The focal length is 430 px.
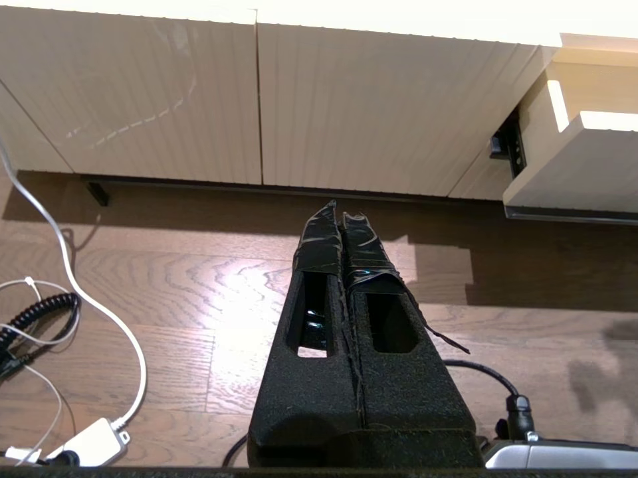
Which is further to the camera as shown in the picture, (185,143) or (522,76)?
(185,143)

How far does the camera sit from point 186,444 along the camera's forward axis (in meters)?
0.662

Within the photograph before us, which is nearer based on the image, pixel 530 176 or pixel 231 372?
pixel 530 176

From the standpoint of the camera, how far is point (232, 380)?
705 mm

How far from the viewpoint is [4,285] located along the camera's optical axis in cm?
72.9

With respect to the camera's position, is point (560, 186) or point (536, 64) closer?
point (536, 64)

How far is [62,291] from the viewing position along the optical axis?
730 millimetres

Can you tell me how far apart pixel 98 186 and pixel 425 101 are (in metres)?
0.571

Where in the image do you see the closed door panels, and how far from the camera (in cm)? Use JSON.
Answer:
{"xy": [347, 105], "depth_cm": 52.6}

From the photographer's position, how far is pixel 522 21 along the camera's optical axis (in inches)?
17.60

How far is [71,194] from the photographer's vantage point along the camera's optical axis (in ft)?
2.622

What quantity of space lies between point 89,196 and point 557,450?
816mm

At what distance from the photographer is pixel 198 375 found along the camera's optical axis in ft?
2.305

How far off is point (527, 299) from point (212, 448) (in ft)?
1.954

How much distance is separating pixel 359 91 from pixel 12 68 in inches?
15.25

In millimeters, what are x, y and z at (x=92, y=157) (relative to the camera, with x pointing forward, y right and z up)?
(629, -335, 120)

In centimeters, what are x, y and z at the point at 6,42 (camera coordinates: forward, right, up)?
(43.6, -32.4, 20.4)

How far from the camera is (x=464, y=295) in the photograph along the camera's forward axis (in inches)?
31.38
